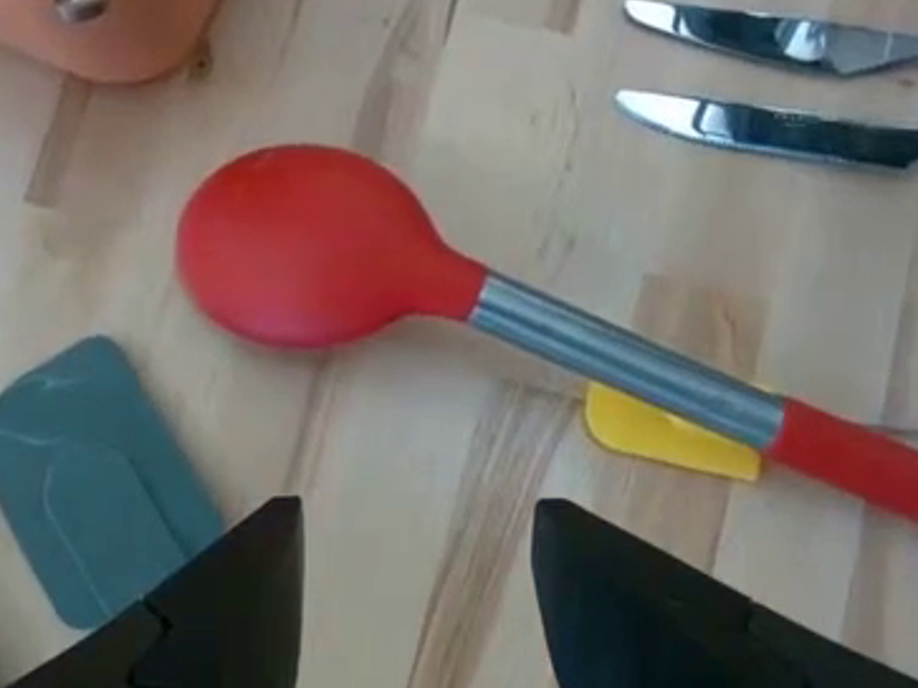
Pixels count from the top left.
- Would cropping away the right half of this picture keep the yellow scraper at (668, 433) in view?
= no
- Suppose a toss meant for the grey scraper at (99, 474) hit the yellow scraper at (668, 433) instead. Did it go wide to the right or left of the target, as seen by the camera?
= right
